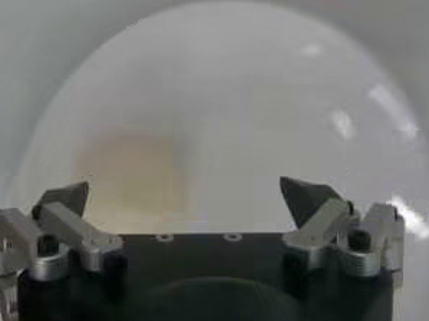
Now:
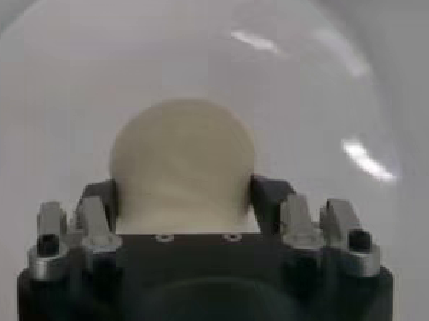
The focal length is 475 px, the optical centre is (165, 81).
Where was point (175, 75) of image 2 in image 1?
[233, 118]
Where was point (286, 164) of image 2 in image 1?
hidden
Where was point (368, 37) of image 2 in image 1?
[418, 96]
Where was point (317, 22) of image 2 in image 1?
[371, 81]
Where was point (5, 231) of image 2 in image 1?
hidden
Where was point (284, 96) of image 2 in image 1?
[333, 146]
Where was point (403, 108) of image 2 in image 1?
out of view
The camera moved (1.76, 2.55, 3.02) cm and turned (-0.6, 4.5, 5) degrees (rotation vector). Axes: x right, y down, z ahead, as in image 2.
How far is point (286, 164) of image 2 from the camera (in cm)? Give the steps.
In image 1: hidden, so can't triangulate
Estimated depth ≈ 34.6 cm
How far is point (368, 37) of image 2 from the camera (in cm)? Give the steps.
In image 1: (418, 96)
Lens distortion: small
Without the rotation = (418, 96) rotated by (0.6, -4.5, -5) degrees = (372, 71)
Shift in y = 71 - 37 = 34 px
Pixels from centre = 71 - 81 = -10 px
Depth = (focal length × move down - pixels from centre × move ahead) / shift = (475 × 2.55 - (-10) × 3.02) / 34 = (1211.25 - (-30.2)) / 34 = 1241.45 / 34 = 36.5 cm
